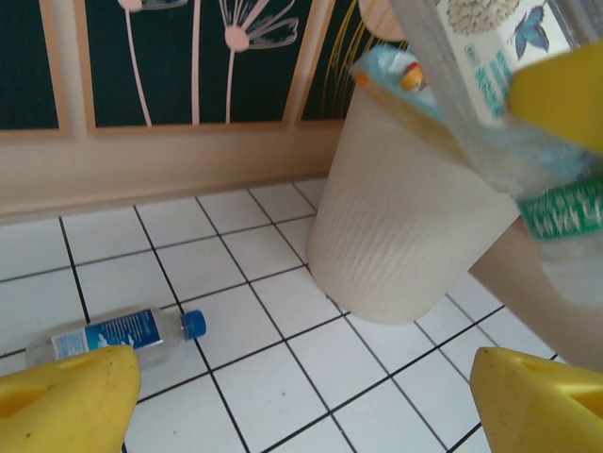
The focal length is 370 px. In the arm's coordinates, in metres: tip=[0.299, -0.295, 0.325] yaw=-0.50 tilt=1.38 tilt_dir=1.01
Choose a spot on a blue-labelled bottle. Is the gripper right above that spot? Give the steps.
Blue-labelled bottle: pixel (117, 332)
Where the gripper would land: below the picture
Offset right in the picture ≈ -0.112 m
Offset up in the picture ≈ 0.168 m
Picture right, in the arm's axes = (cos(yaw), sin(yaw)) = (cos(-0.50), sin(-0.50)) = (0.878, -0.479)
Picture up, in the arm's axes = (-sin(yaw), cos(yaw)) = (0.479, 0.878)
Move = offset right · picture right + offset up · picture up = -0.112 · (0.878, -0.479) + 0.168 · (0.479, 0.878) = (-0.018, 0.201) m
Target = tip + move = (0.299, -0.295) + (-0.018, 0.201) = (0.281, -0.094) m
Distance to move = √((-0.018)² + 0.201²) = 0.202 m
Lined up (within 0.02 m)? 0.202 ≥ 0.02, so no
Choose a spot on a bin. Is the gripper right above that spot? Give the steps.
Bin: pixel (396, 226)
Where the gripper would land: below the picture
Offset right in the picture ≈ 0.150 m
Offset up in the picture ≈ 0.278 m
Picture right, in the arm's axes = (cos(yaw), sin(yaw)) = (cos(-0.50), sin(-0.50)) = (0.878, -0.479)
Picture up, in the arm's axes = (-sin(yaw), cos(yaw)) = (0.479, 0.878)
Move = offset right · picture right + offset up · picture up = 0.150 · (0.878, -0.479) + 0.278 · (0.479, 0.878) = (0.265, 0.172) m
Target = tip + move = (0.299, -0.295) + (0.265, 0.172) = (0.564, -0.123) m
Distance to move = √(0.265² + 0.172²) = 0.316 m
Lined up (within 0.02 m)? 0.316 ≥ 0.02, so no
